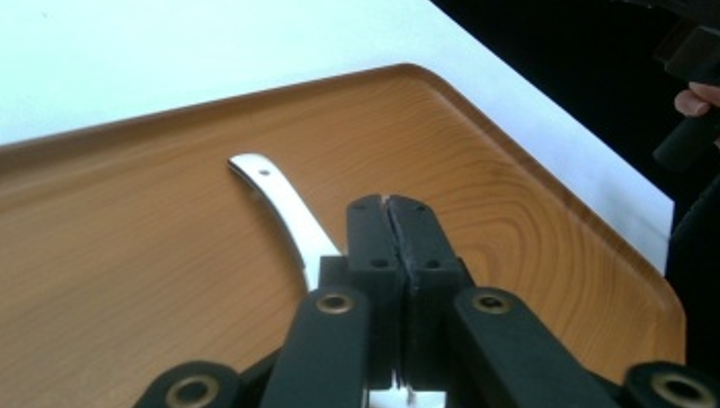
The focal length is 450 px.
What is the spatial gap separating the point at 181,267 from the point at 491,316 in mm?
123

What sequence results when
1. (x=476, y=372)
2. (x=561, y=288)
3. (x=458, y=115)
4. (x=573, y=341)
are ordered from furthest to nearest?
(x=458, y=115)
(x=561, y=288)
(x=573, y=341)
(x=476, y=372)

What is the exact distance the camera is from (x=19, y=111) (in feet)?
0.554

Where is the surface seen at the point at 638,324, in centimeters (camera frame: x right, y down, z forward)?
(18.0, 7.8, 29.2)

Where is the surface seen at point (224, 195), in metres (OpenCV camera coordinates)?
(-0.058, -0.003, 0.188)

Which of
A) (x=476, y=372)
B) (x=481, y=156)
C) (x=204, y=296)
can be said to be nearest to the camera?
(x=476, y=372)

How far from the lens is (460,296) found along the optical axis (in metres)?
0.073

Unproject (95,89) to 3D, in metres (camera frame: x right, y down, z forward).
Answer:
(-0.120, -0.052, 0.196)

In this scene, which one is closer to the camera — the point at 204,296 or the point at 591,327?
the point at 204,296

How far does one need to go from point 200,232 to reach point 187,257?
1.3 centimetres

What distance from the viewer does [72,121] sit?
0.584ft

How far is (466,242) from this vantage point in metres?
0.255

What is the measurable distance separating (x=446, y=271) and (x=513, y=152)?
0.304 meters

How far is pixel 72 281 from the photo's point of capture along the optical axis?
13.5 cm

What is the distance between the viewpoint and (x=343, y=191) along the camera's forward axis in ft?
0.753

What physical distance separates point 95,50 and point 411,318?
0.704ft

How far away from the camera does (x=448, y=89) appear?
365 mm

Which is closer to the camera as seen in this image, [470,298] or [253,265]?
[470,298]

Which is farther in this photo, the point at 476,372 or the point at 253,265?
the point at 253,265

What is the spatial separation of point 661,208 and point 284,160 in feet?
1.431

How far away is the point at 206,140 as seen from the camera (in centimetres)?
20.4

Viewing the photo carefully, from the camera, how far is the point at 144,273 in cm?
14.9

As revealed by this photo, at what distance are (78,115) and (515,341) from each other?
0.192 meters
